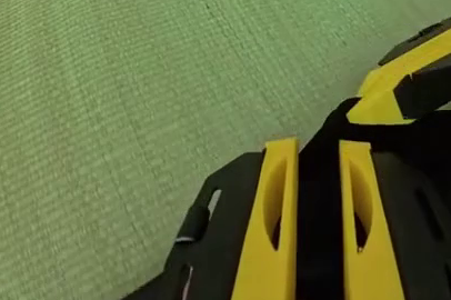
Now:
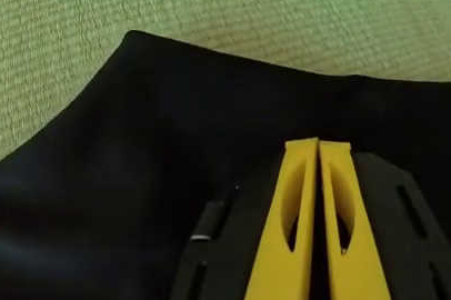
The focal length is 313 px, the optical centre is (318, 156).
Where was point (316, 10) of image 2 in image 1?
[374, 63]
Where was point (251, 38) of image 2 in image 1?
[341, 90]
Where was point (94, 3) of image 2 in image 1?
[231, 77]
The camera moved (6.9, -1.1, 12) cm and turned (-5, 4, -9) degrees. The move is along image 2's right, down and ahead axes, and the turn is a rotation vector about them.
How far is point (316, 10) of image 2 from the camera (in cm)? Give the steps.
In image 1: (374, 63)
Lens distortion: too large to triangulate
Estimated depth ~ 27.0 cm
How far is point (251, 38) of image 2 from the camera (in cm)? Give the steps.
In image 1: (341, 90)
Lens distortion: too large to triangulate
Estimated depth ~ 23.5 cm
